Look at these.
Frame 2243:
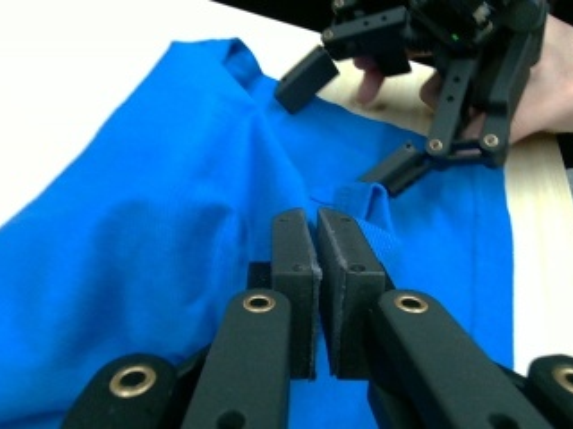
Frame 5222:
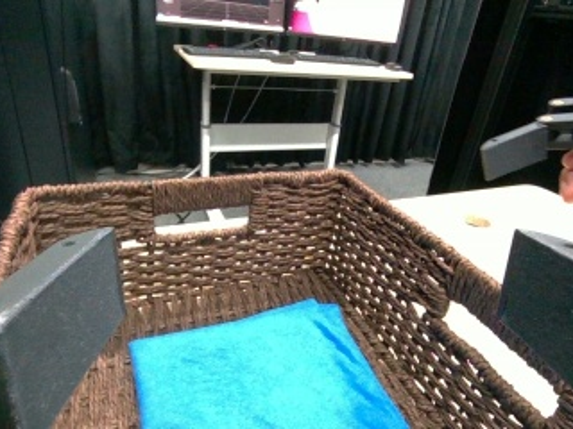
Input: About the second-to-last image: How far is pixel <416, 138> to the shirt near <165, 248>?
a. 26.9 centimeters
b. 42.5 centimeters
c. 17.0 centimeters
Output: c.
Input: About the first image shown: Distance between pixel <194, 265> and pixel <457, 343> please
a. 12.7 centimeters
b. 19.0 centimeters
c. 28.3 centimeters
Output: a.
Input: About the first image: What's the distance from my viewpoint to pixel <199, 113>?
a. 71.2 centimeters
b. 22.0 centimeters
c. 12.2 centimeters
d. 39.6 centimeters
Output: b.
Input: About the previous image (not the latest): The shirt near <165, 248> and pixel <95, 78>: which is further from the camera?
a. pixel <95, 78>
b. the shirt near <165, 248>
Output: a.
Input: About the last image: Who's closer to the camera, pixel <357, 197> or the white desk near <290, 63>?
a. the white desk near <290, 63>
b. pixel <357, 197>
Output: b.
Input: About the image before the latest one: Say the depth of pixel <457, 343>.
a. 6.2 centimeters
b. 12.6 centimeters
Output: a.
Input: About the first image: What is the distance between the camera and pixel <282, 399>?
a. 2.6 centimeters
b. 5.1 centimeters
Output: b.
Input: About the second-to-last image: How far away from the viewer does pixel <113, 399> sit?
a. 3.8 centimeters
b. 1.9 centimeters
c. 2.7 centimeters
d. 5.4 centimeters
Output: d.
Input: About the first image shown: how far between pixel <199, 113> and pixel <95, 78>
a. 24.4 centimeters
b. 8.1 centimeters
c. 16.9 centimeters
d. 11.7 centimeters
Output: b.
